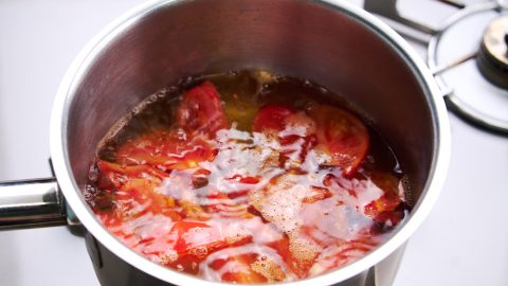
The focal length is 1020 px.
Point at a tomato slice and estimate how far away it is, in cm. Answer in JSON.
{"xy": [165, 150], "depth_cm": 52.2}
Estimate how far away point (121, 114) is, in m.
0.54
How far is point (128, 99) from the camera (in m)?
0.54
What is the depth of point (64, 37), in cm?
63.5
